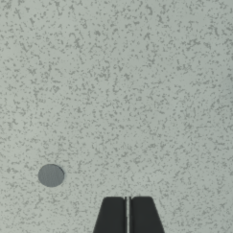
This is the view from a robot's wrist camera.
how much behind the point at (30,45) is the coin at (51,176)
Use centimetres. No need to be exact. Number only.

3

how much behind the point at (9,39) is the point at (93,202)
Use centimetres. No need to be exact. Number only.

5

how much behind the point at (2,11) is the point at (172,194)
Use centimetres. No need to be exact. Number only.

5

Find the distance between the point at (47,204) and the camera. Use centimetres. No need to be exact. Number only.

25

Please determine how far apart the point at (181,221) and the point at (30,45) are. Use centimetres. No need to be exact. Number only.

20

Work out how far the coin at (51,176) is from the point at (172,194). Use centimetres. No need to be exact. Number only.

11

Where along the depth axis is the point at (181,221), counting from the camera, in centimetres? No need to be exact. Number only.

26

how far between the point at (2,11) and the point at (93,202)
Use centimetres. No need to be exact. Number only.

17

